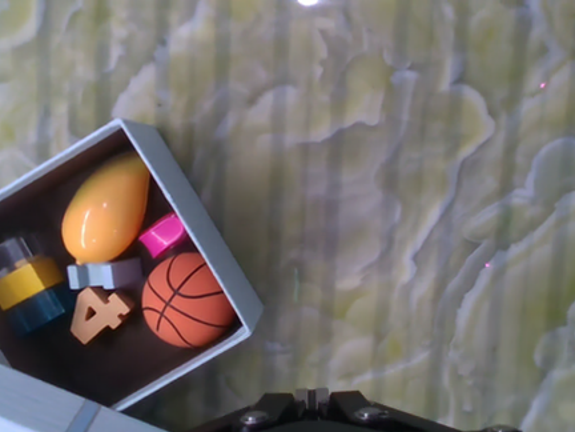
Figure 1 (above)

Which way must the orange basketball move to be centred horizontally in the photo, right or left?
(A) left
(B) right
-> B
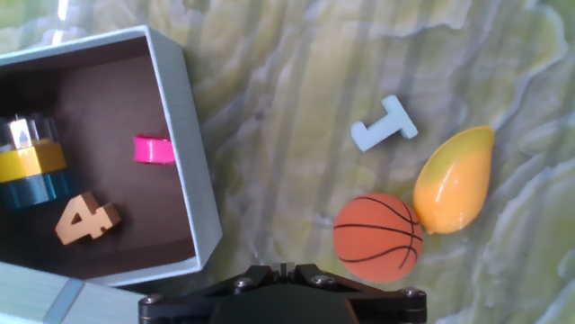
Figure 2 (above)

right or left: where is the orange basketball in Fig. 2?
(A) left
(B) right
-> B
